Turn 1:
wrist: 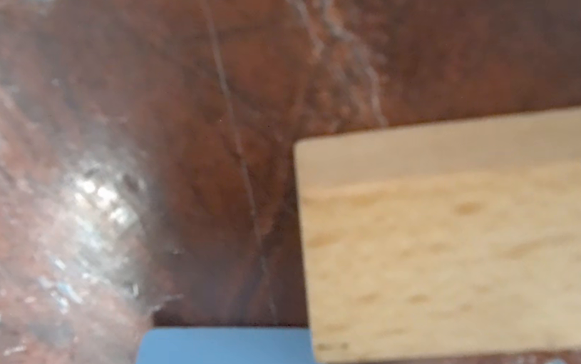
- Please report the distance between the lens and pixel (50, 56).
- Roughly 5.8 centimetres from the viewpoint.
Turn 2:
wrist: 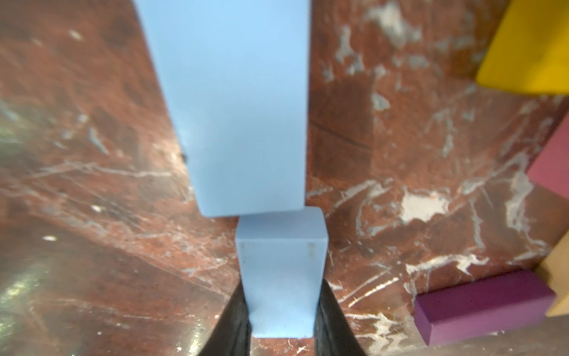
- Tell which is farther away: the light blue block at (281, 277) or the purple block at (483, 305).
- The purple block is further away.
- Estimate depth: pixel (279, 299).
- That's 7.6 centimetres.
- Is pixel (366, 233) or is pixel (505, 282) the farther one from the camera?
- Pixel (505, 282) sits farther back.
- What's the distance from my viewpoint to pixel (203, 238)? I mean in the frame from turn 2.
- It's 7.9 centimetres away.
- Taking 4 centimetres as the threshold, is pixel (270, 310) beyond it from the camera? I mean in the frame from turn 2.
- Yep
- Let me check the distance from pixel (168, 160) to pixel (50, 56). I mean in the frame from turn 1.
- It comes to 1.9 centimetres.
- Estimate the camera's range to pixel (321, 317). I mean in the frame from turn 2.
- The depth is 7.6 centimetres.
